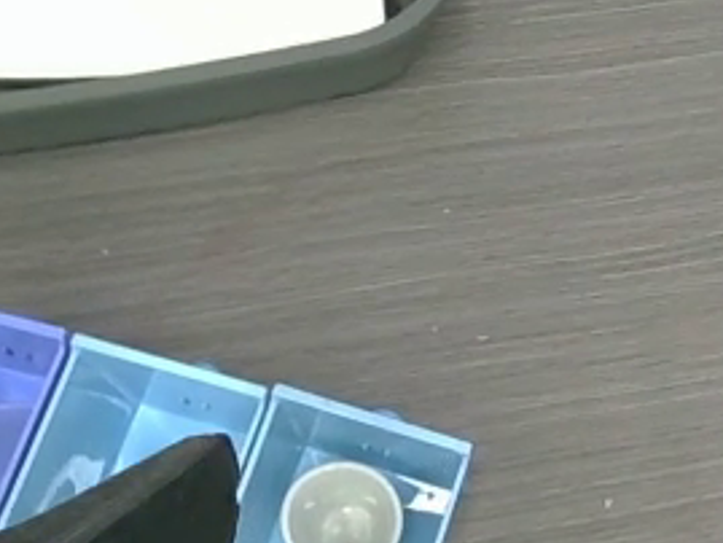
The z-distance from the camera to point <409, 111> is 20 inches.
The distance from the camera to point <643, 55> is 20 inches.
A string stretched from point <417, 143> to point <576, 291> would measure 4 inches.
